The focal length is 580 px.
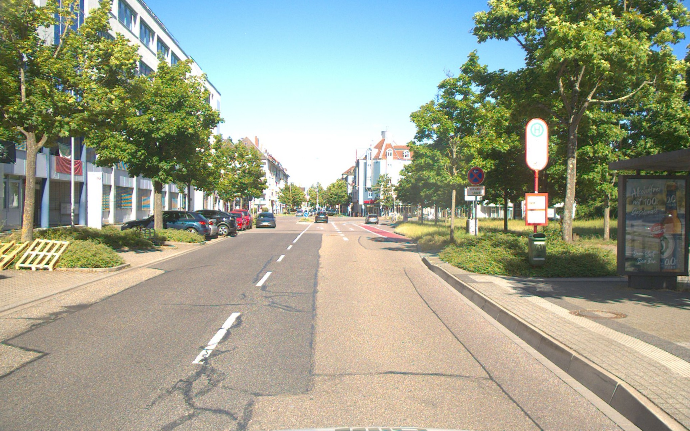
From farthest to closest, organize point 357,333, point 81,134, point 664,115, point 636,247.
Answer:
point 664,115 > point 81,134 > point 636,247 > point 357,333

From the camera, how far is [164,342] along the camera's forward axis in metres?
6.64

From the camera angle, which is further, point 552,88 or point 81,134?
point 552,88

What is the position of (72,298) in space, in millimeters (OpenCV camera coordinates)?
(-4840, 1434, 10088)

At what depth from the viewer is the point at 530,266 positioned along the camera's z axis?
13.9 meters

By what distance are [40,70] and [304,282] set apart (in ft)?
30.6

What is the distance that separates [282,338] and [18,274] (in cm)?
873

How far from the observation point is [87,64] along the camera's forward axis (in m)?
14.9

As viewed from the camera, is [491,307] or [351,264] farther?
[351,264]

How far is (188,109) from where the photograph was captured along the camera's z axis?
24508 millimetres

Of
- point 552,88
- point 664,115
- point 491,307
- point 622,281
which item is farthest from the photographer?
point 664,115

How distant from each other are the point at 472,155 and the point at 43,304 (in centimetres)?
2250

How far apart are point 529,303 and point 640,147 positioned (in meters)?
19.9

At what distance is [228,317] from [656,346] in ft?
17.5

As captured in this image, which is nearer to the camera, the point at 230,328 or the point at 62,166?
the point at 230,328

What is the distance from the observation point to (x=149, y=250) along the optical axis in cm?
2141

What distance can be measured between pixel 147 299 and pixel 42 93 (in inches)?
296

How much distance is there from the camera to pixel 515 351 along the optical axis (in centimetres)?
677

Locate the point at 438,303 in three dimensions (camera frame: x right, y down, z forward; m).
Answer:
(1.54, 1.52, 10.13)

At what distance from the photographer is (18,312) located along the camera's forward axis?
8.77 m

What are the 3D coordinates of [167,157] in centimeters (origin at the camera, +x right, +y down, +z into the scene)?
(-825, -236, 2616)

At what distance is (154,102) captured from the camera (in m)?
25.2

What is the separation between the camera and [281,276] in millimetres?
13385
